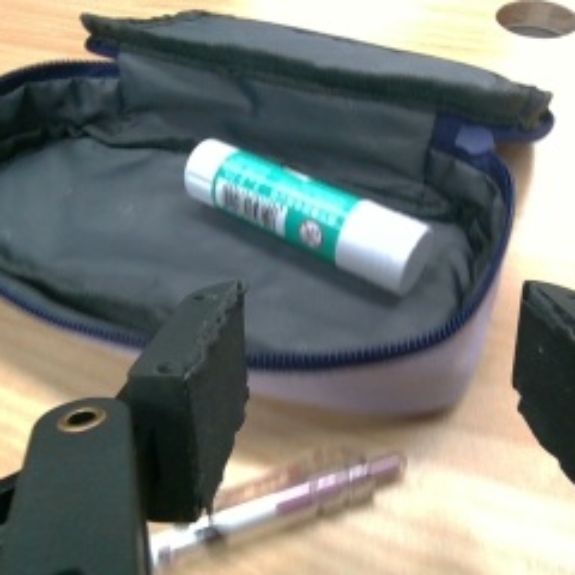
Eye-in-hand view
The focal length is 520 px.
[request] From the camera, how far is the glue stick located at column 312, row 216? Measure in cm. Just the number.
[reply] 18.3
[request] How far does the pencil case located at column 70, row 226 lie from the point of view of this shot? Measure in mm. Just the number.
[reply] 208
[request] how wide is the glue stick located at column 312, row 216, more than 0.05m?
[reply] No
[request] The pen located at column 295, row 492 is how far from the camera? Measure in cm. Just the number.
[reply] 15.1
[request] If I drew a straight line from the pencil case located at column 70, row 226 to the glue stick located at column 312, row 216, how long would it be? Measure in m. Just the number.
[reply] 0.101
